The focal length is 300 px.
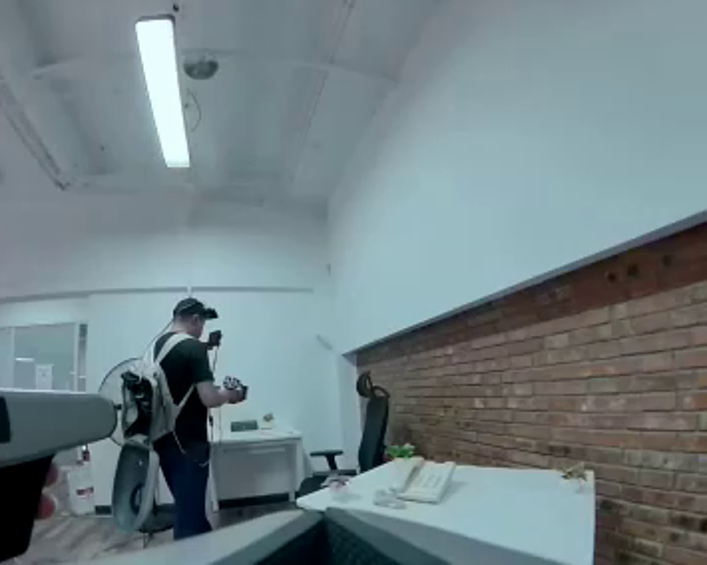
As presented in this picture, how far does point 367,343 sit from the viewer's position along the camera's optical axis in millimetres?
2275

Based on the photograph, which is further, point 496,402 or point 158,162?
point 158,162

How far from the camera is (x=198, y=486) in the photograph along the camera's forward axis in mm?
1101

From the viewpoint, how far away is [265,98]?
2.17 metres

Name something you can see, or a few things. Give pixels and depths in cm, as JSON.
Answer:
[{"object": "telephone", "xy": [427, 478], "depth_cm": 76.9}, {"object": "table", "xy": [514, 504], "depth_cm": 59.3}]

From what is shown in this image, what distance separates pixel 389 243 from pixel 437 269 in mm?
570

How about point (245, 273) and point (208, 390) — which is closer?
point (208, 390)

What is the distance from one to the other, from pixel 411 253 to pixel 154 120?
1.85 meters

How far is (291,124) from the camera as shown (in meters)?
2.44

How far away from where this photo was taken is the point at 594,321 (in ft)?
2.97

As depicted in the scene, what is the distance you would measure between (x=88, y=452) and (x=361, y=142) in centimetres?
362.4

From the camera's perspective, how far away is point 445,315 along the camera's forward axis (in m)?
1.52

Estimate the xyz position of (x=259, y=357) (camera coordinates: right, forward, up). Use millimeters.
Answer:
(-874, 2650, -675)

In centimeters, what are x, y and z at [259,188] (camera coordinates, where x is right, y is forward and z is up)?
(-93.6, 306.9, 100.0)

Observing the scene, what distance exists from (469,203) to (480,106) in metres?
0.44

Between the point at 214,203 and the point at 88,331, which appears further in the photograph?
the point at 214,203

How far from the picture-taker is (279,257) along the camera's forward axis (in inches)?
121.95

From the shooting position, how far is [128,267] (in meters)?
2.52
